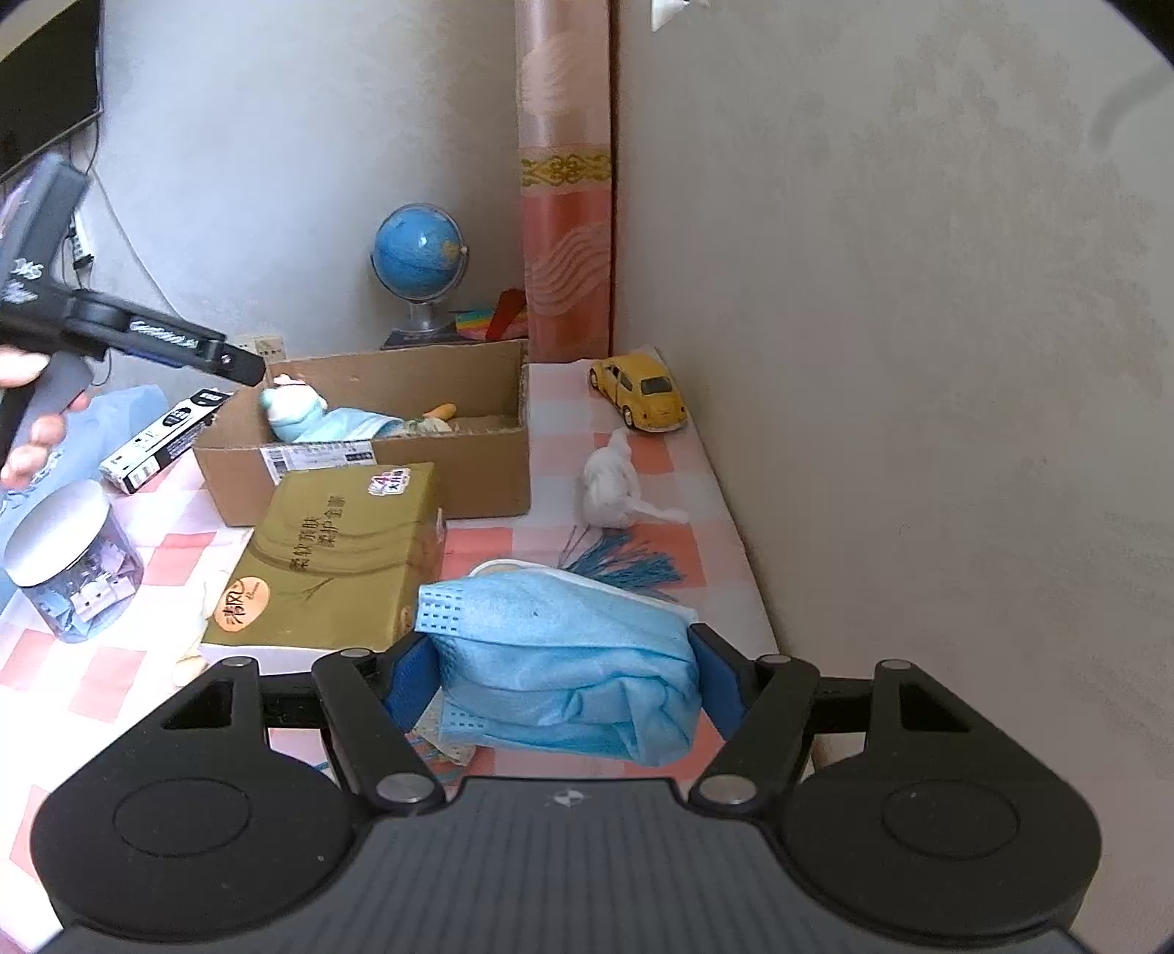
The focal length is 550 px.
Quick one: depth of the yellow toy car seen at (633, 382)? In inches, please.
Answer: 16.7 inches
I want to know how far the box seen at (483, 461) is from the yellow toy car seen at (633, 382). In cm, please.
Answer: 16.3 centimeters
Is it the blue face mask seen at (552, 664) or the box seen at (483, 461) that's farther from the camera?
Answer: The box
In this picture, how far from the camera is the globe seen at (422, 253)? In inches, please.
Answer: 39.2 inches
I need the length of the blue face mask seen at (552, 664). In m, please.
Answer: 0.058 meters
